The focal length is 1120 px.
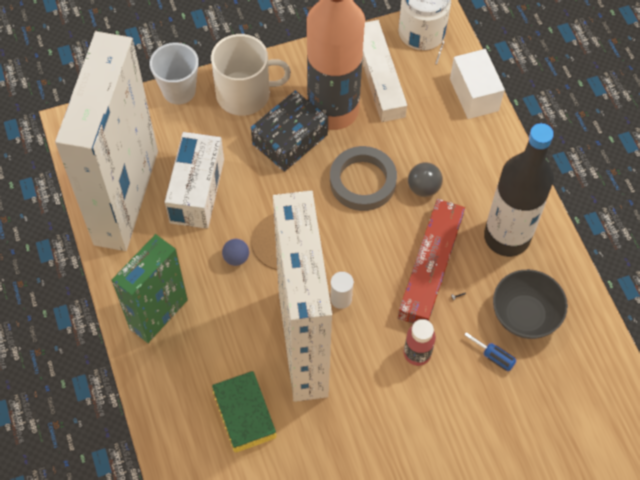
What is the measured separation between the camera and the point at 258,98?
1867mm

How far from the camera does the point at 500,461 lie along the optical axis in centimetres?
162.3

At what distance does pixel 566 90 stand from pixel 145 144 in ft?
5.273

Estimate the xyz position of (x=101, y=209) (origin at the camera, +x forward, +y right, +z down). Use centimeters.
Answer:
(166.0, -32.3, -4.5)

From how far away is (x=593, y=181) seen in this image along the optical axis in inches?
114.79

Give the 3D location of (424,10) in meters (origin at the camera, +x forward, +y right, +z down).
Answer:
(1.865, 0.173, -0.381)

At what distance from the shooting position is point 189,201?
68.38 inches

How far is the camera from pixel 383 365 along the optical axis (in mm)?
1689

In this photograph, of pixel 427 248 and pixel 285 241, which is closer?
pixel 285 241

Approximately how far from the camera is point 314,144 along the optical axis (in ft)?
6.099

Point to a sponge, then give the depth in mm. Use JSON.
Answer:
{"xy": [244, 411], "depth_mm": 1623}

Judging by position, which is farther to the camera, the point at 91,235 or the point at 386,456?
the point at 91,235

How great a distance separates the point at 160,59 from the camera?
187.1 cm

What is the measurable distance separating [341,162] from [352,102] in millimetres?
100

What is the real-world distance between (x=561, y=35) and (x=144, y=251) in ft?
6.235

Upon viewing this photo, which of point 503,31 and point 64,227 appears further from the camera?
point 503,31

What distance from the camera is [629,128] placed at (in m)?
2.992

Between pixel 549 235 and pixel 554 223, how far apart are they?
24 mm
